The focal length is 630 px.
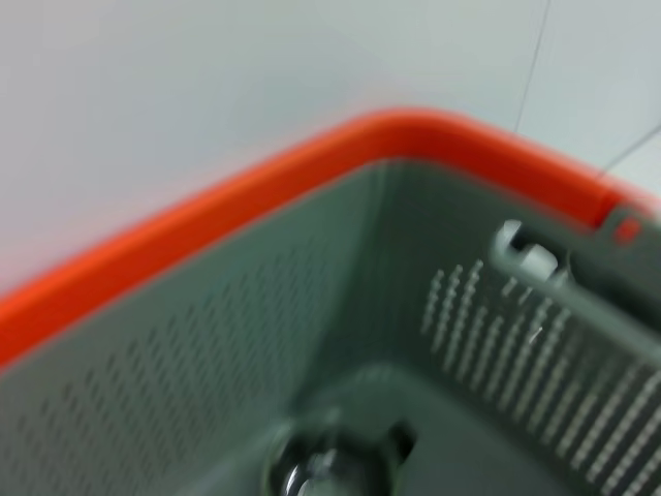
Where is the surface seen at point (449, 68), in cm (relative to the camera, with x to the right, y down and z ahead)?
(6.8, -9.9, 34.0)

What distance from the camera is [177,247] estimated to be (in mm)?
260

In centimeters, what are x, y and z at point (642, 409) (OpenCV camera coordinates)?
(15.4, 7.6, 30.7)

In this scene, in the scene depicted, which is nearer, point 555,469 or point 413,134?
point 413,134

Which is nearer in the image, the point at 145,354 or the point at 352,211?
the point at 145,354

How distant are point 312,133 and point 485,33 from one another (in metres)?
0.12

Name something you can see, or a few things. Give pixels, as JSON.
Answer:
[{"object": "glass teacup", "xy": [331, 468]}]

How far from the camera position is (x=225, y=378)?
33.7 centimetres

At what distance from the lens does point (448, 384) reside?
40.2 cm

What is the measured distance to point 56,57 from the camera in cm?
20.0

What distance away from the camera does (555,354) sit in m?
0.33

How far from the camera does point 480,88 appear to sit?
37.2cm

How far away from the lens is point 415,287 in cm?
37.1

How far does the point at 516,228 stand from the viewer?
1.010 feet

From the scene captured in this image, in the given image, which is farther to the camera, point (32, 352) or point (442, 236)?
point (442, 236)

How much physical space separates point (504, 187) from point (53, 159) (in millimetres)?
196

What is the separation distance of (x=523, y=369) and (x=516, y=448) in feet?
0.21

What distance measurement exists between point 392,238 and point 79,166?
0.586 feet
